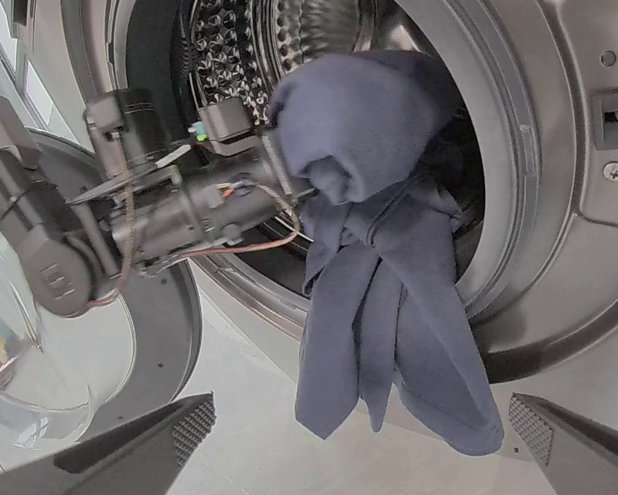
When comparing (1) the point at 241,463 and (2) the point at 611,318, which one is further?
(1) the point at 241,463

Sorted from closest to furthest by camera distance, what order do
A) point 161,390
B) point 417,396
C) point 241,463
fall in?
point 417,396 < point 161,390 < point 241,463

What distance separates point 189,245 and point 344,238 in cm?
10.6

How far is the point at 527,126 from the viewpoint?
0.299 feet

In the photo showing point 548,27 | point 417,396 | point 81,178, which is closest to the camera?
point 548,27

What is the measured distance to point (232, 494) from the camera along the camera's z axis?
52.1cm

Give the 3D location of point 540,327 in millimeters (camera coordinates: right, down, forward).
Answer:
(133, 48, 153)

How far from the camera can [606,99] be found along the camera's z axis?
0.069m

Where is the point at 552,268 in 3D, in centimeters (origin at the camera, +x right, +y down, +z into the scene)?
(11.4, 1.1, 12.4)

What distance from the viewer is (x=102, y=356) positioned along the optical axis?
13.43 inches

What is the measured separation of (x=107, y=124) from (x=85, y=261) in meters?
0.089

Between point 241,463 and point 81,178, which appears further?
point 241,463

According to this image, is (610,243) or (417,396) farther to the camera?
(417,396)

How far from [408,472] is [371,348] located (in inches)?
13.70

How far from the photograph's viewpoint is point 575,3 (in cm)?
5.8

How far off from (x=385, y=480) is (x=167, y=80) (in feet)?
1.923

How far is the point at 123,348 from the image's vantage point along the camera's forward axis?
0.362 m

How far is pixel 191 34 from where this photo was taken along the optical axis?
0.237m

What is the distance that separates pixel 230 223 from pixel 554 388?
0.259 metres

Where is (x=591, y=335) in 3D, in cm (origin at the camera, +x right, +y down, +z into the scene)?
(15.4, 5.1, 13.1)

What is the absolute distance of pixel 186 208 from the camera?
0.200 m

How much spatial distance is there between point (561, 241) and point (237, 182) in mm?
183

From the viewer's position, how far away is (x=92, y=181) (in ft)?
0.965
